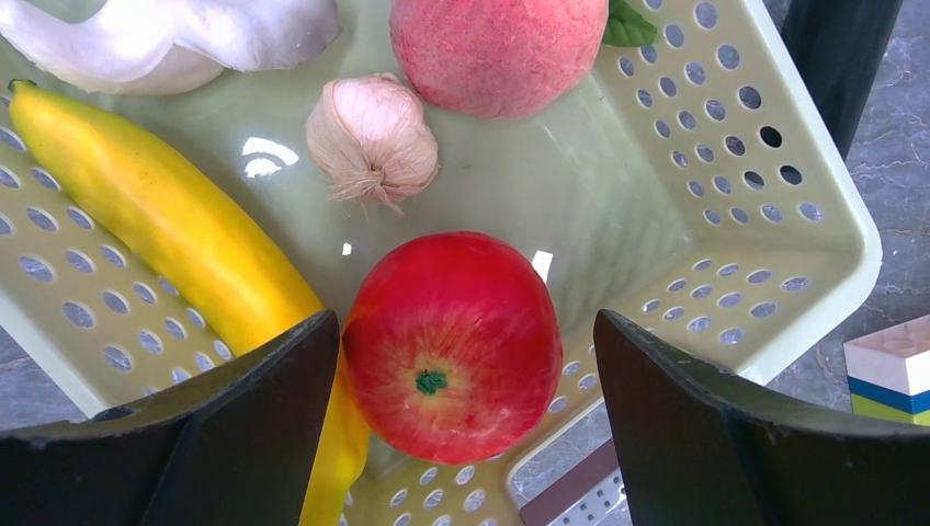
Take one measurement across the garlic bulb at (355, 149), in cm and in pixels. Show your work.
Actual size ~ 3.9 cm
Opposite edges: (317, 164), (426, 124)
Size in pixels = sqrt((426 - 317)**2 + (164 - 124)**2) = 116 px
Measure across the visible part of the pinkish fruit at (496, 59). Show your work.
Actual size ~ 6.8 cm
Opposite edges: (397, 59), (594, 59)
Size in pixels = 594 - 397 = 197 px
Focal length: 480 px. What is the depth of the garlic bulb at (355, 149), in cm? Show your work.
Depth = focal length * actual size / size in pixels = 480 * 3.9 / 116 = 16.1 cm
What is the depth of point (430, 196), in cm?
20.2
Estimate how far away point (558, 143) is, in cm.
21.0
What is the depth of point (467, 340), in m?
0.130
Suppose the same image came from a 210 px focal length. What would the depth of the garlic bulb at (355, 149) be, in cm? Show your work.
Depth = focal length * actual size / size in pixels = 210 * 3.9 / 116 = 7.1 cm
